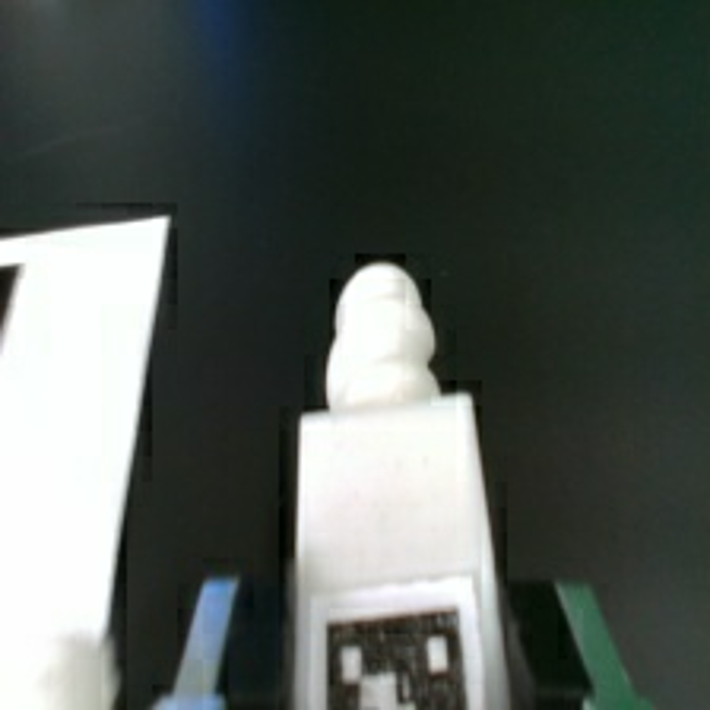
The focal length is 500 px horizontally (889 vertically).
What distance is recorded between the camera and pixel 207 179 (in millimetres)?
184

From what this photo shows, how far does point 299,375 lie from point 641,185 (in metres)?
0.123

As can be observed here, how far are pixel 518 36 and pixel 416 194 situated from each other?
74mm

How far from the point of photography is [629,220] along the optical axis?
0.549ft

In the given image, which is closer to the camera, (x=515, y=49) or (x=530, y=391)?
(x=530, y=391)

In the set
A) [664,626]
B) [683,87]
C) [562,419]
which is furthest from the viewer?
[683,87]

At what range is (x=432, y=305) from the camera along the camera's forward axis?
6.18 inches

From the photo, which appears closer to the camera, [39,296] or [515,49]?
[39,296]

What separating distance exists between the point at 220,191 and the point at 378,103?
65 millimetres

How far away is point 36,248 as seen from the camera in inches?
6.80

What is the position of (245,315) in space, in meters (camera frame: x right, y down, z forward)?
(-0.036, -0.006, 0.158)

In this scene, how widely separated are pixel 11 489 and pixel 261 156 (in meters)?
0.100

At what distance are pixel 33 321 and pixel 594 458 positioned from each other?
0.557 feet

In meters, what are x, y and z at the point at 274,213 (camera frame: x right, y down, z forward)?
(-0.030, -0.027, 0.176)

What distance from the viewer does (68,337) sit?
0.156 metres

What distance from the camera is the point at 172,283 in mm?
165

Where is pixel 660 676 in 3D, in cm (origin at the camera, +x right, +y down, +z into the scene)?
(6.8, 4.2, 11.3)

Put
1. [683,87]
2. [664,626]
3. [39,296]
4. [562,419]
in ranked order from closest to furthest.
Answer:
[664,626] → [562,419] → [39,296] → [683,87]

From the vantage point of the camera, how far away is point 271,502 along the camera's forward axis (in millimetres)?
133

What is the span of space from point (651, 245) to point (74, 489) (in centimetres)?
17.8

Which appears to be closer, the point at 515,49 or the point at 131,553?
the point at 131,553

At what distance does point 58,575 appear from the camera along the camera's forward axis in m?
0.127

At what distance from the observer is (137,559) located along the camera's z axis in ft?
0.422
